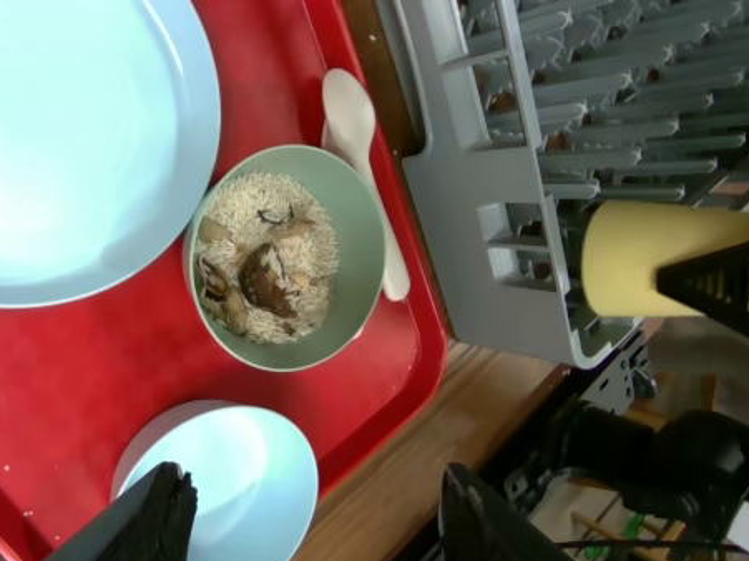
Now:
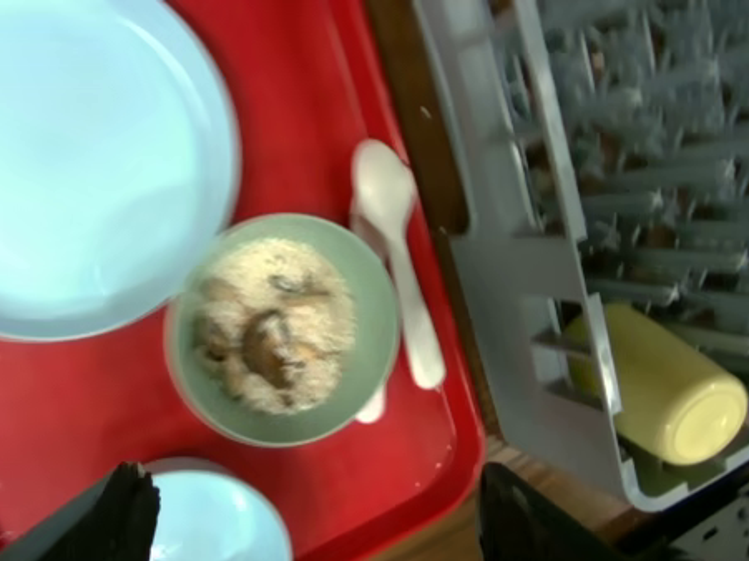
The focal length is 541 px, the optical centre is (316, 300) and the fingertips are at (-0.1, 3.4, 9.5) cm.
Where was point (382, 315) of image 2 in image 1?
[368, 235]
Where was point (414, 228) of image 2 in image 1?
[376, 151]
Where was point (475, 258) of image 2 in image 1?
[432, 174]
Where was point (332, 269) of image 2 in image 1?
[313, 198]
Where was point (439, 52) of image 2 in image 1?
out of view
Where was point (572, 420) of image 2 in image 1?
[527, 307]
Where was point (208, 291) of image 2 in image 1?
[202, 233]
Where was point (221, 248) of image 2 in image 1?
[213, 188]
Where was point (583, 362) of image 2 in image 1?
[533, 256]
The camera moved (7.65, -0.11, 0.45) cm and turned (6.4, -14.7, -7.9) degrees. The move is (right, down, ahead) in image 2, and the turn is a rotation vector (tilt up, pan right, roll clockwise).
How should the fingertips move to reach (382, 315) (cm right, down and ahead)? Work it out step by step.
Same point in image 1: (368, 235)
Lens distortion: small
Without the rotation = (368, 235) rotated by (-6.4, 14.7, 7.9) degrees = (519, 312)
Disparity in x = 519 - 382 = 137 px
Pixels from centre = 519 - 316 = 203 px
Depth = (focal length · move right - pixels from centre · move ahead) / disparity = (541 · 7.65 - 203 · 0.45) / 137 = (4138.65 - 91.35) / 137 = 4047.3 / 137 = 29.5 cm
Right of the camera = (x - centre x) · depth / focal length = (382 - 316) · 29.5 / 541 = 3.6 cm
Down from the camera = (y - centre y) · depth / focal length = (315 - 300) · 29.5 / 541 = 0.8 cm
From the fingertips = (right, down, depth) - fingertips = (3.6, 0.8, 29.5) - (-0.1, 3.4, 9.5) = (3.7, -2.6, 20.0) cm
If I closed now, would that point be between the fingertips? no
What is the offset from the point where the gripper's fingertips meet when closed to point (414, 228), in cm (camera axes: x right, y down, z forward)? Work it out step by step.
Same point in image 1: (376, 151)
Lens distortion: small
Without the rotation = (376, 151) rotated by (-6.4, 14.7, 7.9) degrees = (538, 226)
Disparity in x = 538 - 414 = 124 px
Pixels from centre = 538 - 316 = 222 px
Depth = (focal length · move right - pixels from centre · move ahead) / disparity = (541 · 7.65 - 222 · 0.45) / 124 = (4138.65 - 99.9) / 124 = 4038.75 / 124 = 32.6 cm
Right of the camera = (x - centre x) · depth / focal length = (414 - 316) · 32.6 / 541 = 5.9 cm
Down from the camera = (y - centre y) · depth / focal length = (228 - 300) · 32.6 / 541 = -4.3 cm
From the fingertips = (right, down, depth) - fingertips = (5.9, -4.3, 32.6) - (-0.1, 3.4, 9.5) = (6.0, -7.7, 23.1) cm
If I closed now, would that point be between the fingertips? no
